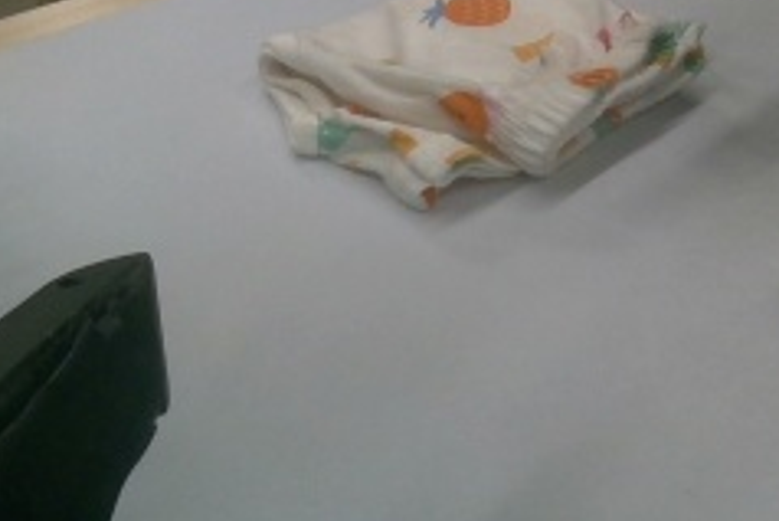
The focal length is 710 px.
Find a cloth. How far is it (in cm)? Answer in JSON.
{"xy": [466, 83], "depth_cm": 24.7}
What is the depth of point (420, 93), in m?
0.249
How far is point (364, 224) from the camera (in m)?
0.239
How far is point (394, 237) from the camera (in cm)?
23.3
